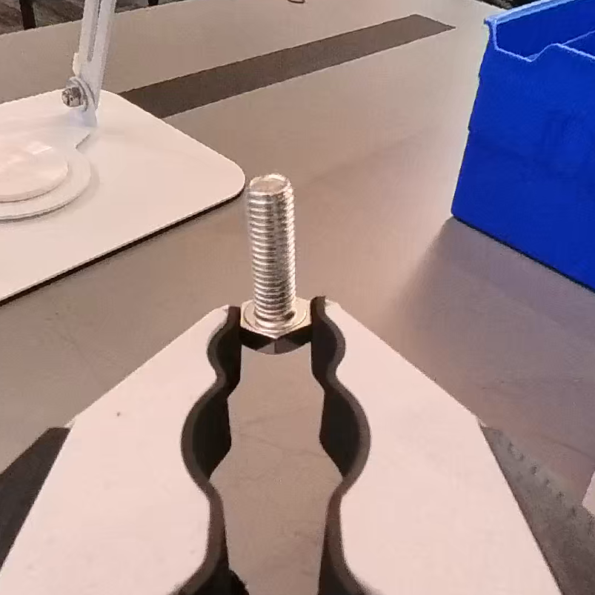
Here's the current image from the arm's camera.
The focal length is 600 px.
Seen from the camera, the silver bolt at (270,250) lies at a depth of 12.7 centimeters.
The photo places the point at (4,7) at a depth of 263.0 centimeters.
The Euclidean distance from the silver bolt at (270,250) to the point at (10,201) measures 22.8 centimeters.
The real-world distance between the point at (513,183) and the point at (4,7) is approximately 289.3 centimeters.
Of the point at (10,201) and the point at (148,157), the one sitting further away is the point at (148,157).
